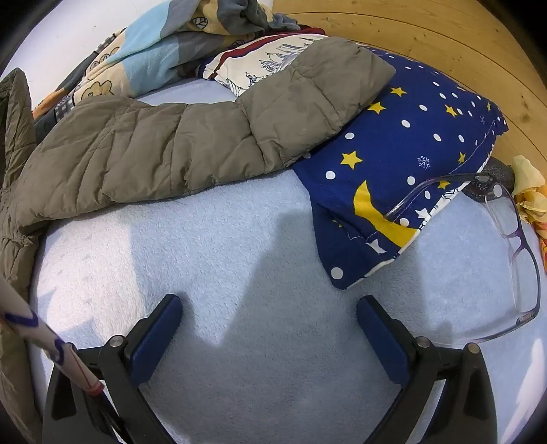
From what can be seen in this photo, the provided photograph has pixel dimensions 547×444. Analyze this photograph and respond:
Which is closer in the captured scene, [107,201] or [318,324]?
[318,324]

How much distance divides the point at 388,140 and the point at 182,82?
0.48 meters

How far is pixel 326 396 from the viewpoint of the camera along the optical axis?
7.3 centimetres

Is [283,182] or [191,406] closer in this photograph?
[191,406]

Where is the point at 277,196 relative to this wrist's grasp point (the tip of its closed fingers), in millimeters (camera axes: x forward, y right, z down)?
(23, 4, -64)

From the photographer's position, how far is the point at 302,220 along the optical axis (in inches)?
5.49

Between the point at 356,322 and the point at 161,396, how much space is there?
0.351ft

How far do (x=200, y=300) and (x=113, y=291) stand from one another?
0.06m

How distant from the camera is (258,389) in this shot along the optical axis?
0.248ft

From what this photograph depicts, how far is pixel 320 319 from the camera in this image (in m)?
0.10

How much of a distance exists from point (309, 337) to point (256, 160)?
131 mm

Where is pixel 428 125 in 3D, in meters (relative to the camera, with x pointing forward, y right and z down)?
(0.120, 0.133, -0.092)

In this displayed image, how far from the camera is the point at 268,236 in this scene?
129 mm

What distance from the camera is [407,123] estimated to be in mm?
126

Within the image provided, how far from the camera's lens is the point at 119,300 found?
9.4 centimetres

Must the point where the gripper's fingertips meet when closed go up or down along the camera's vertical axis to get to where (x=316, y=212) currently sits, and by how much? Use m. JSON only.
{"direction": "up", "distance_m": 0.051}

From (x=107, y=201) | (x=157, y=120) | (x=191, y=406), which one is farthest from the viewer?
(x=157, y=120)

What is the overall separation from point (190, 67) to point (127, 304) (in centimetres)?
49.9

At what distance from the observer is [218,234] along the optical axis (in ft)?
0.42

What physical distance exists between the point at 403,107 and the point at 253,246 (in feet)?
0.57

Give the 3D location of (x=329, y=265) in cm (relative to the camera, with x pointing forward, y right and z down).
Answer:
(11.8, 3.5, 1.8)

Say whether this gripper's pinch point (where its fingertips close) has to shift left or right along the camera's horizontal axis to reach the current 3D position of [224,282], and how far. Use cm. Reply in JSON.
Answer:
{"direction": "left", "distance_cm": 2.6}

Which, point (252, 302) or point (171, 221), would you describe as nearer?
point (252, 302)

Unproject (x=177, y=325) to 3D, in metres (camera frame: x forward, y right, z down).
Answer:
(0.090, -0.046, 0.046)

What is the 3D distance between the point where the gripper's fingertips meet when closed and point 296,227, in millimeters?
44

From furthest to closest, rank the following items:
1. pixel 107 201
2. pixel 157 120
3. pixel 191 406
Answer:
pixel 157 120, pixel 107 201, pixel 191 406

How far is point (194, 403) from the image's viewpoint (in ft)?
0.22
